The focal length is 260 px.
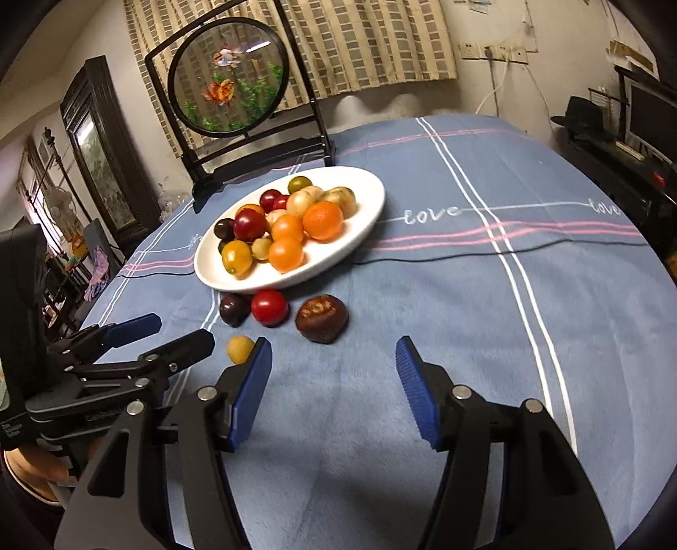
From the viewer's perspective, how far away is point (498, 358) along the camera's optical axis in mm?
145

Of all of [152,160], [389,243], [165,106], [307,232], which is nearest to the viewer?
[389,243]

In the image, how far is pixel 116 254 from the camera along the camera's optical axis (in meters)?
1.63

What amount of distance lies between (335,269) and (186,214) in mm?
496

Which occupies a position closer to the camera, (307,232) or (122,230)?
(307,232)

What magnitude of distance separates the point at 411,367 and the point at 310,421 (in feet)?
0.32

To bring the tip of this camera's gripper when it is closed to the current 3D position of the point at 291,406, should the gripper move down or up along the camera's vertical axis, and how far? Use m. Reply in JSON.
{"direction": "down", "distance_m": 0.056}

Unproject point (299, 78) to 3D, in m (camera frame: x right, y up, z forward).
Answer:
(-0.142, 0.784, 0.804)

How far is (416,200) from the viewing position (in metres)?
0.30

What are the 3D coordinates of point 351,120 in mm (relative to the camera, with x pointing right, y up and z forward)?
(75, 699, 1020)

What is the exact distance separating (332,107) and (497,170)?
37.27 inches

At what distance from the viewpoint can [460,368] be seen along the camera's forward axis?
0.15 metres

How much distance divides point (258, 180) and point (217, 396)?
549mm

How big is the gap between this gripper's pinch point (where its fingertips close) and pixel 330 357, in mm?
66

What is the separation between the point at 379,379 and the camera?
0.17m

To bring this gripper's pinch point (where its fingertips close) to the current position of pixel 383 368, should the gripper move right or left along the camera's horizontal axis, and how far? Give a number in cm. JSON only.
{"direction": "right", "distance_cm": 3.2}

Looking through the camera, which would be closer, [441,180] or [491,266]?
[491,266]

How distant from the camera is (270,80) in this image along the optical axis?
419 mm

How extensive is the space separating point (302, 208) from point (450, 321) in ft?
0.66

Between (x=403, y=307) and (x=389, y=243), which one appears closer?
(x=403, y=307)

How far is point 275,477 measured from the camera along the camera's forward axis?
128 mm

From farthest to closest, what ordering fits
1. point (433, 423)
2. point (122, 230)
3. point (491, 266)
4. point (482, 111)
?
point (122, 230), point (482, 111), point (491, 266), point (433, 423)

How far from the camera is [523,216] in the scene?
0.711ft

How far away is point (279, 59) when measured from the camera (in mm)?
385

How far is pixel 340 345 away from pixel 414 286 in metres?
0.08

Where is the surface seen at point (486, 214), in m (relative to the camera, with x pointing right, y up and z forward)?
(0.160, 0.066, 0.237)

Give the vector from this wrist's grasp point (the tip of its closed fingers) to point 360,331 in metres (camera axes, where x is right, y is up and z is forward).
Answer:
(0.019, -0.006, 0.070)
